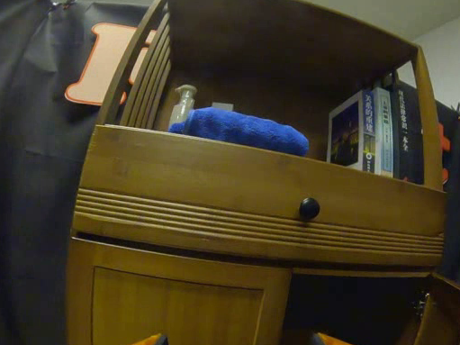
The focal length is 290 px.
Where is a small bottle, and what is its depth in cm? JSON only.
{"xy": [188, 90], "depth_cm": 56.9}
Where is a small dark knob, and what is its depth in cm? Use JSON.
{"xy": [308, 210], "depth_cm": 34.0}
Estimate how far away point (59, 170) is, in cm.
65.1
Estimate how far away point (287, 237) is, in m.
0.344
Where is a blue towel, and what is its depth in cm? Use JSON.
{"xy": [216, 124], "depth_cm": 37.5}
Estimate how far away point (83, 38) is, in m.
0.644
